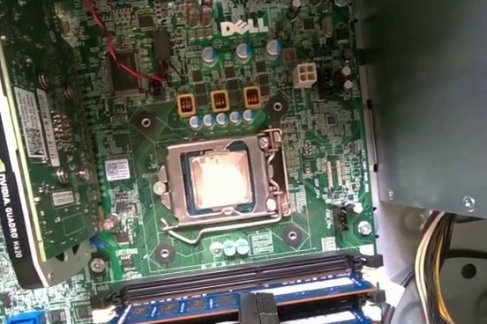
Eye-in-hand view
<question>Which horizontal direction must the motherboard @ [168, 133] itself travel to be centred in the picture?</question>
<answer>right</answer>
<question>For grasp planning: is the width of the CPU socket more than 0.9 in? Reply YES or NO.</question>
<answer>YES</answer>
<question>To move the CPU socket @ [215, 182] onto the spot where the motherboard @ [168, 133] is, which way and how far in camera left/right, up/down and forward/back? I need it in inches. Round it. Count left and down and forward as positive.</question>
<answer>[+1, -1, +0]</answer>
